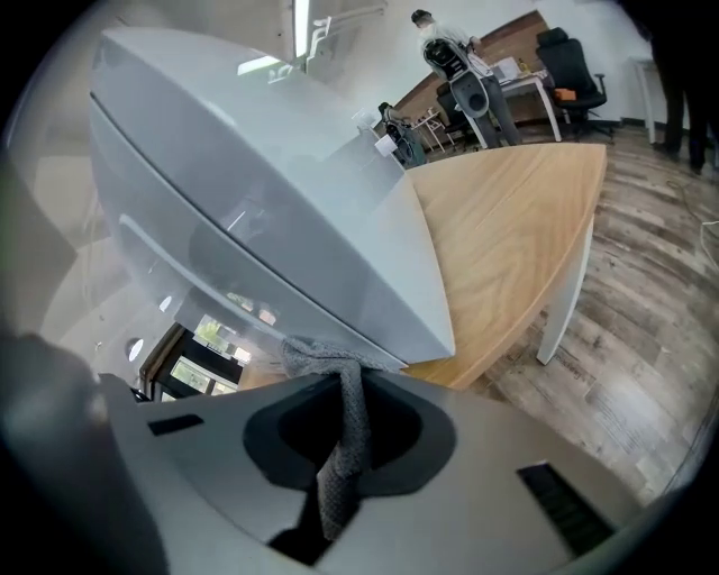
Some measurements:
Say whether the spot at pixel (228, 374) is located less than 30 cm from the camera that shot this. Answer: No
how far away is the spot at pixel (453, 238) from the camera in this shot Answer: Approximately 17.4 cm.
How far apart, point to point, are the spot at pixel (228, 374) and the spot at pixel (453, 238)? Answer: It's about 71.6 cm.
From this vantage point, how far off is the spot at pixel (454, 263)? Answer: About 15.4 cm from the camera.
